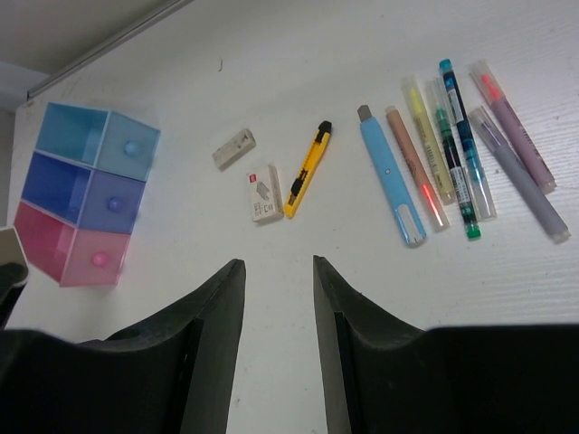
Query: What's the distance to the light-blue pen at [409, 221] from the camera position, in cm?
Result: 30
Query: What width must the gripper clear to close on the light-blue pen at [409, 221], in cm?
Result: 2
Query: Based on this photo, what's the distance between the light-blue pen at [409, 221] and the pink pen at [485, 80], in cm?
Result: 13
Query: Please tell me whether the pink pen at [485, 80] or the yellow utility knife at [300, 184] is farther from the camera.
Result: yellow utility knife
